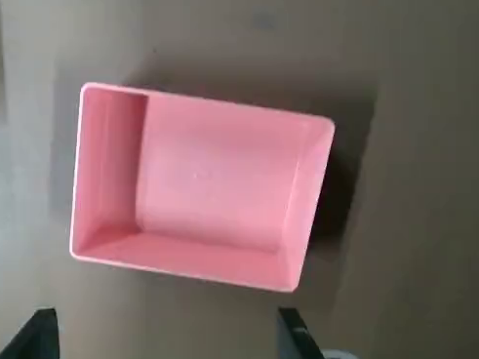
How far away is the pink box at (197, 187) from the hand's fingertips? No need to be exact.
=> The pink box lies roughly 44 centimetres from the fingertips.
